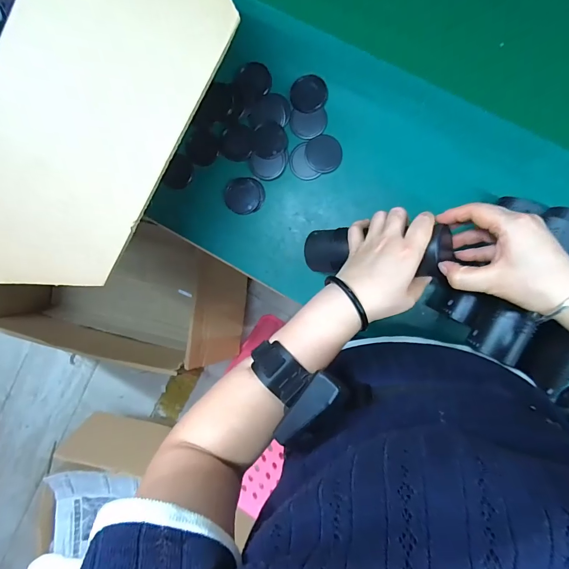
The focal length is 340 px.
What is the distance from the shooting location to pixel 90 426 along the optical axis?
1.092m

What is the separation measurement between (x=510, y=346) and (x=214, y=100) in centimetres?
49.3

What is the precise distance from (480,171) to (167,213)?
17.33 inches

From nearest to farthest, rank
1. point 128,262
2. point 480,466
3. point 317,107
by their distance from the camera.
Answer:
1. point 480,466
2. point 317,107
3. point 128,262

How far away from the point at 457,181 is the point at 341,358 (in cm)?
28.8

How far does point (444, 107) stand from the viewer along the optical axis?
1.503ft

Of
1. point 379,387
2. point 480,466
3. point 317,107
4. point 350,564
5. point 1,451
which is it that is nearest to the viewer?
point 350,564

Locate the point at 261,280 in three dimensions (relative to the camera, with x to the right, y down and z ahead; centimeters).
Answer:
(-3.4, -0.7, 50.9)

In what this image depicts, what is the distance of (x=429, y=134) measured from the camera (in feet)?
1.536

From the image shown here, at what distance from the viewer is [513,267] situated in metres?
0.284

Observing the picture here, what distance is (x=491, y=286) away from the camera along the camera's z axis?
0.974 feet

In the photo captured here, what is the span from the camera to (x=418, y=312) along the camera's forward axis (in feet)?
1.574

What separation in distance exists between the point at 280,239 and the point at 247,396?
26.4 centimetres

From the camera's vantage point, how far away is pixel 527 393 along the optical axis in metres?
0.327

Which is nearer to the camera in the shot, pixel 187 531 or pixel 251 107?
pixel 187 531

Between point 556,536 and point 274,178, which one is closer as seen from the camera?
point 556,536

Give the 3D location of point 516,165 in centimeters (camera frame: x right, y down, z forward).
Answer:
(29.1, -15.0, 43.1)

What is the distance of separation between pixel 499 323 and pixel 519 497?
27.1cm

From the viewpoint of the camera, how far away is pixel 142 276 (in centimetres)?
119.6

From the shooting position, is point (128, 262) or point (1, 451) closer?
point (128, 262)

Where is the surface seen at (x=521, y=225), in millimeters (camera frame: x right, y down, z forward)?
(195, -49, 283)

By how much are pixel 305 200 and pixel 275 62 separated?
19.8cm

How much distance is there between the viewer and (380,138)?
1.581 feet
